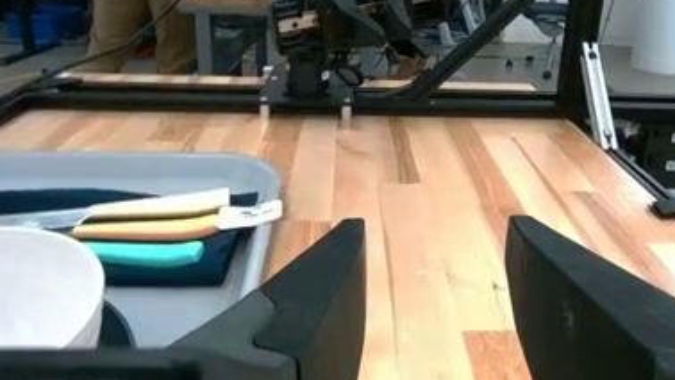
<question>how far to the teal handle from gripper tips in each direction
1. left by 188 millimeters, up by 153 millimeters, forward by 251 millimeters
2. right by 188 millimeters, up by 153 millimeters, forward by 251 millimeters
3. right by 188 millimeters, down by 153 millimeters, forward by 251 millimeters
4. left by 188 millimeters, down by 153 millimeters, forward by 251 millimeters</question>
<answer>4</answer>
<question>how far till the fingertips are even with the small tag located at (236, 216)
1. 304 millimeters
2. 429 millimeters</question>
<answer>1</answer>
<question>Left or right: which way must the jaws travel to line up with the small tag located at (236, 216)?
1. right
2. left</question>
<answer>2</answer>
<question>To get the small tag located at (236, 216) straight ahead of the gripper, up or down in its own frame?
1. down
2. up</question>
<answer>1</answer>
